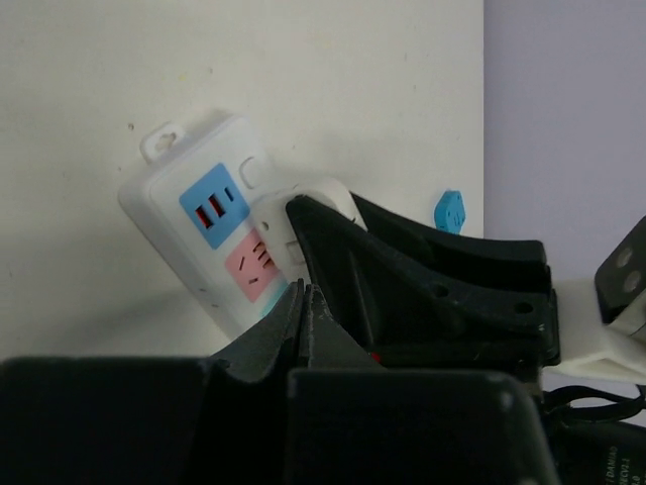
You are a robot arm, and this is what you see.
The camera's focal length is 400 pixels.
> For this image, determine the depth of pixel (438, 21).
49.4 centimetres or so.
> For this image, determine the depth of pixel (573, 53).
63.0 centimetres or so.
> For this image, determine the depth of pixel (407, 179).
44.3 centimetres or so.
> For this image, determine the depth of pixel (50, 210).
17.3 centimetres or so.
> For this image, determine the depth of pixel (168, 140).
21.5 centimetres or so.
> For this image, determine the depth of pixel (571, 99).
63.8 centimetres or so.
